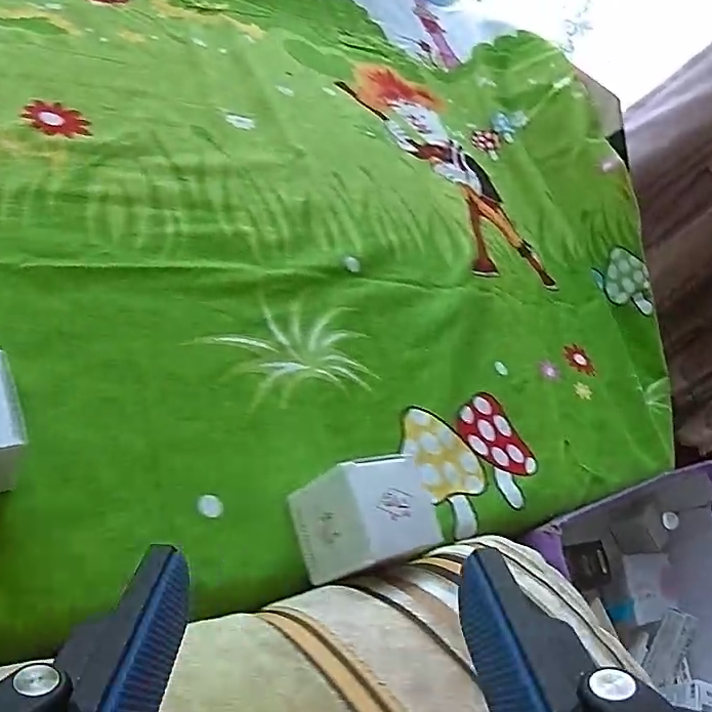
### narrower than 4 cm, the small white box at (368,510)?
no

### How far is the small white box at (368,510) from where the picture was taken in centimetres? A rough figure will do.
24 cm

